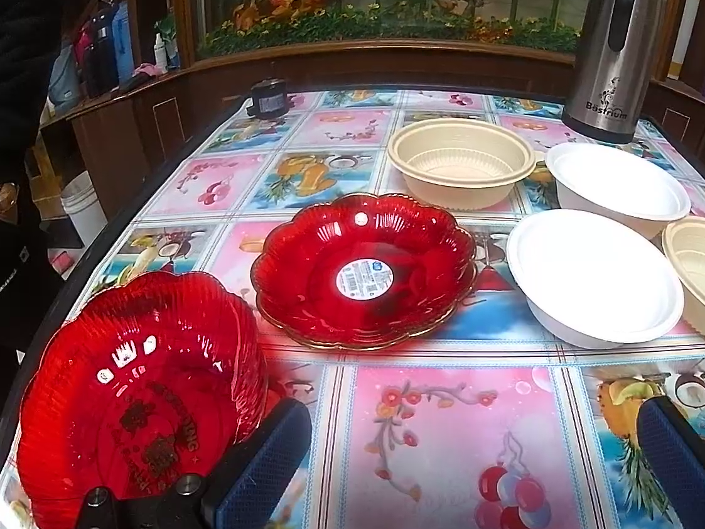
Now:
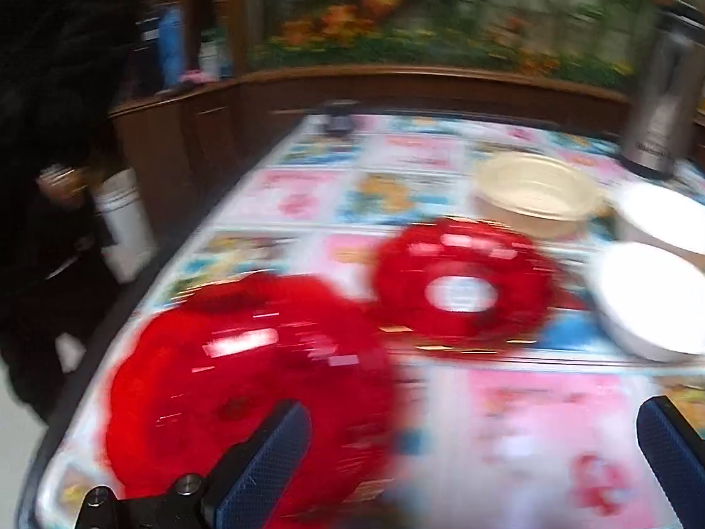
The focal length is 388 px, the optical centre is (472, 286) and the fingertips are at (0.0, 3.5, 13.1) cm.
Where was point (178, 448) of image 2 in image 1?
[89, 461]
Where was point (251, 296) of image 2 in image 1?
[146, 298]
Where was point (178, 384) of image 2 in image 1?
[86, 395]
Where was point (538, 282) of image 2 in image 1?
[455, 261]
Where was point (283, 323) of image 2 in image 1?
[173, 326]
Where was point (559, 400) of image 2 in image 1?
[468, 401]
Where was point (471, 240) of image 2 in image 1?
[380, 218]
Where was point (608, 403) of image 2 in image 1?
[526, 403]
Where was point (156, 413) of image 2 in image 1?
[68, 427]
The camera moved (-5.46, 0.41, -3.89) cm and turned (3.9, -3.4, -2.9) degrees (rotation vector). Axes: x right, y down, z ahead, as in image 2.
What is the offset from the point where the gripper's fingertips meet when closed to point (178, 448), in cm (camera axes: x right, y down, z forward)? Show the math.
In image 1: (89, 461)
Lens distortion: too large to triangulate
Depth by eye ≈ 17.9 cm
Right of the camera ≈ -18.8 cm
Down from the camera ≈ 10.4 cm
Offset = (right, down, depth) − fingertips = (-18.8, 10.4, 17.9) − (0.0, 3.5, 13.1) = (-18.8, 6.9, 4.8) cm
Is that point where the fingertips would close? no
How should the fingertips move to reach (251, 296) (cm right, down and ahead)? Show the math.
In image 1: (146, 298)
Lens distortion: too large to triangulate
Depth by eye ≈ 25.0 cm
Right of the camera ≈ -16.1 cm
Down from the camera ≈ 0.7 cm
Offset = (right, down, depth) − fingertips = (-16.1, 0.7, 25.0) − (0.0, 3.5, 13.1) = (-16.1, -2.8, 11.9) cm
Is that point where the fingertips would close? no
